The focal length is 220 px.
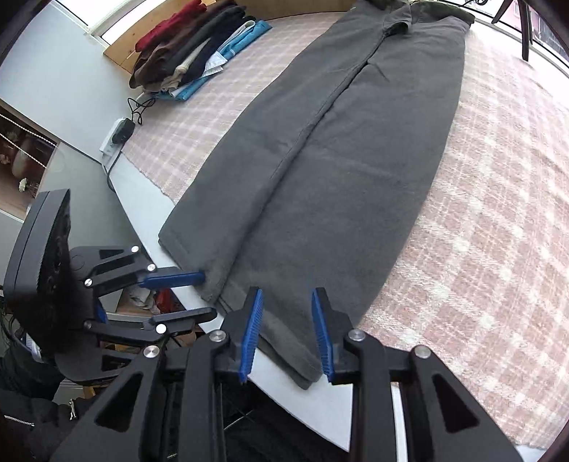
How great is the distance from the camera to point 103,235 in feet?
2.02

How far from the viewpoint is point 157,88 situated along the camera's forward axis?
1.279ft

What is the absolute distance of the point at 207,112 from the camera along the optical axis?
31.4cm

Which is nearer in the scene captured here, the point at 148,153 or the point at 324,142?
the point at 324,142

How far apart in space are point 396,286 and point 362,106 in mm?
162

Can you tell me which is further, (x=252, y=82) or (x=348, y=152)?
(x=252, y=82)

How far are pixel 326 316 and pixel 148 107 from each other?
72.0 cm

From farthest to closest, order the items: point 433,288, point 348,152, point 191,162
point 191,162 → point 348,152 → point 433,288

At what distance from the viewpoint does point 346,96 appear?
0.19 meters

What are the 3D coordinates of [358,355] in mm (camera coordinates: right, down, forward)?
(26, 44, 67)

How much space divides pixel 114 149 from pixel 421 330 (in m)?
0.78

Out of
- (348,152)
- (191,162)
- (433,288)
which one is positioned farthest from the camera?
(191,162)

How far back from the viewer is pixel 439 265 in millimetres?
125

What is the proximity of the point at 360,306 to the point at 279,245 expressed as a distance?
0.253 feet

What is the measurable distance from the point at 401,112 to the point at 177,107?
432 mm

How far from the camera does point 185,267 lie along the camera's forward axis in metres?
0.21

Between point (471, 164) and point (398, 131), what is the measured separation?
0.233 ft

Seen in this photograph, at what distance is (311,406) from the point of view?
5.12 inches

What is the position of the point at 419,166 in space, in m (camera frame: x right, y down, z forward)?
(0.102, -0.050, 0.142)

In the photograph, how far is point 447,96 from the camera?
0.483 ft

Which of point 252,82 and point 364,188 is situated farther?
point 252,82

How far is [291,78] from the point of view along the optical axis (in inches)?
9.43

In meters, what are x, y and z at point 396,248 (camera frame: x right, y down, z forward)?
(0.073, 0.011, 0.133)
